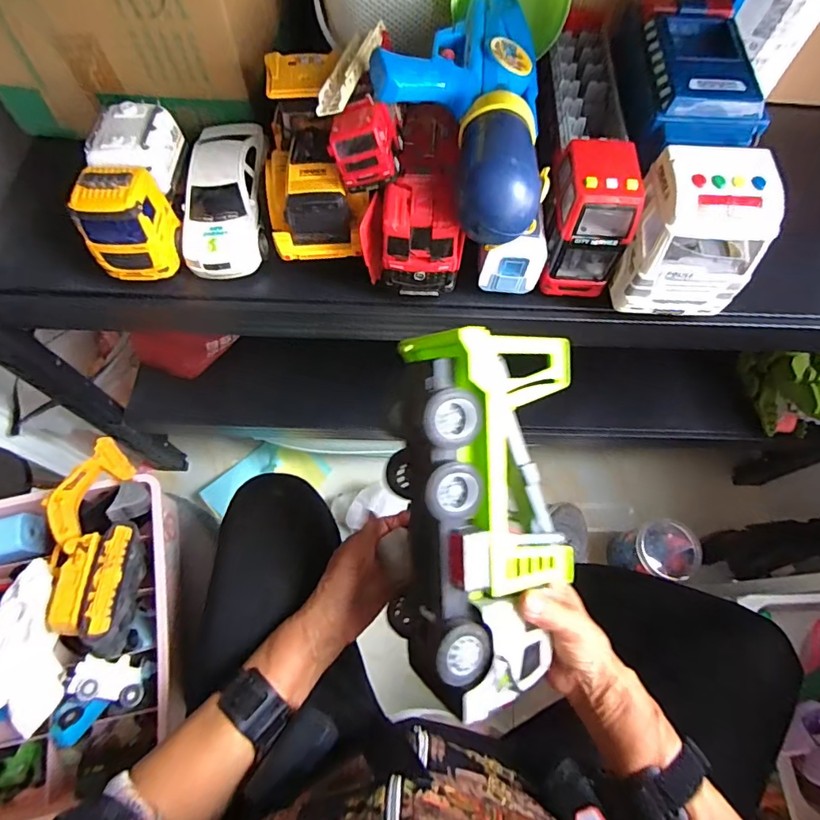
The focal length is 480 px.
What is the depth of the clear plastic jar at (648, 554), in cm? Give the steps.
Opposite edges: (610, 538), (701, 562)
True size ~ 16.6 cm
Size in the image = sqrt((701 - 610)**2 + (562 - 538)**2) = 94 px
Depth = focal length * true size / size in the image = 480 * 16.6 / 94 = 84.8 cm
